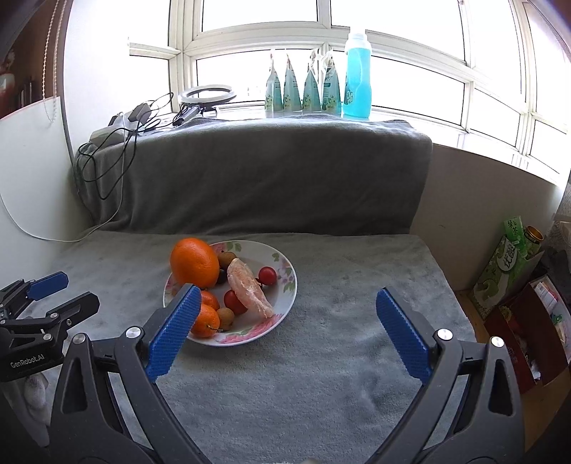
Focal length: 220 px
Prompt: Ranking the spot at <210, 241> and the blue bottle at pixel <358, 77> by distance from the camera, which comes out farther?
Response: The blue bottle at pixel <358, 77>.

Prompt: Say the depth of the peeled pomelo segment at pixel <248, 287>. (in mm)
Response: Roughly 238 millimeters.

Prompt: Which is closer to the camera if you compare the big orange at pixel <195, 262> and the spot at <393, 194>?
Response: The big orange at pixel <195, 262>.

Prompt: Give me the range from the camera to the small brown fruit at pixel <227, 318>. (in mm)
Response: Roughly 228 millimeters.

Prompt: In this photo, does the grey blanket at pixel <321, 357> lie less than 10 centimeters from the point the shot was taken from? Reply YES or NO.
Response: NO.

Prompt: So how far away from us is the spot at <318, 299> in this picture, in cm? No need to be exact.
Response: Roughly 28 centimeters.

